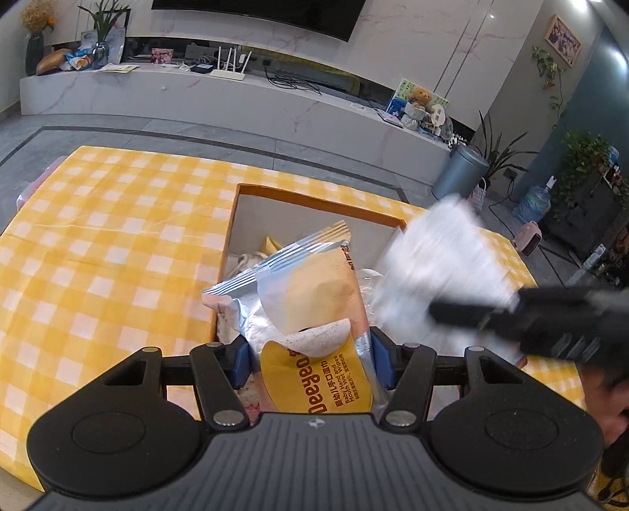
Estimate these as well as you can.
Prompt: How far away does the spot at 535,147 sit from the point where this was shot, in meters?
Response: The camera is 1.87 meters from the spot at 535,147.

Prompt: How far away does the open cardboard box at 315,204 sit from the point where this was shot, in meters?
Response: The camera is 0.33 meters from the open cardboard box at 315,204.

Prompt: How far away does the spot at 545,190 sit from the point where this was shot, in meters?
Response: The camera is 2.01 meters from the spot at 545,190.

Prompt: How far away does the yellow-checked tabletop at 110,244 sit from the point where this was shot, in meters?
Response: The camera is 0.32 meters from the yellow-checked tabletop at 110,244.

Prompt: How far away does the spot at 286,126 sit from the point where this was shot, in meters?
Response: The camera is 1.57 meters from the spot at 286,126.

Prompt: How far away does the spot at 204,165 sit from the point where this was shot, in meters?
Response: The camera is 0.51 meters from the spot at 204,165.

